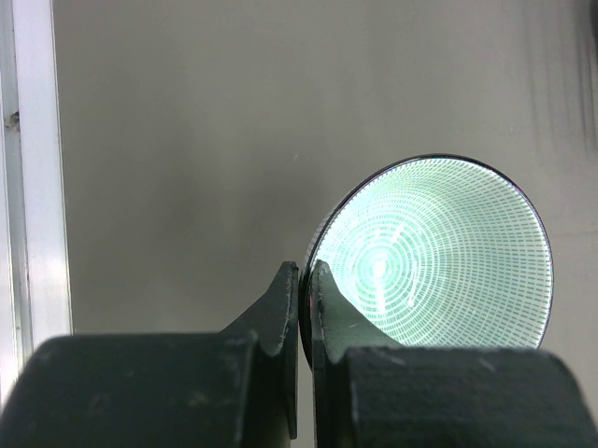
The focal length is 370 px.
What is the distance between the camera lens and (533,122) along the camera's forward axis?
0.982ft

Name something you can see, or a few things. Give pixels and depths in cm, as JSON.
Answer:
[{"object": "metal rail", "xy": [33, 168], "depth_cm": 20.3}, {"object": "pale green bowl", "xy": [439, 252], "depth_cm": 17.8}]

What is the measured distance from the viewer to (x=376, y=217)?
0.17 metres

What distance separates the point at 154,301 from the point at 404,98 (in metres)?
0.22

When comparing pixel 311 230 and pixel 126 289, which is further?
pixel 311 230

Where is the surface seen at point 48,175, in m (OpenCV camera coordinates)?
(-0.145, -0.028, 0.205)

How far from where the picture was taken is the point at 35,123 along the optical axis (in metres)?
0.20

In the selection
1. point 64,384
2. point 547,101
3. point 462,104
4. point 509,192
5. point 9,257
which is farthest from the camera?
point 547,101

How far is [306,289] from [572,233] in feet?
0.97

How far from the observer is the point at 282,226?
0.24 m

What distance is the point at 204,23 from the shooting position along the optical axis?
23.2 cm

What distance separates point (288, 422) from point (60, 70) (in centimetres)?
23.3

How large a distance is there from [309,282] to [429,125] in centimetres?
20.1

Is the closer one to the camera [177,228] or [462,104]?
[177,228]

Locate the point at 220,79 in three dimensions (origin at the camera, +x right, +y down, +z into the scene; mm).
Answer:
(-54, -93, 233)

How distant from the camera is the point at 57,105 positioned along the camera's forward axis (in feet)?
0.68

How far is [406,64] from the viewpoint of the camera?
0.885 feet

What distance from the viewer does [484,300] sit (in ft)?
0.55
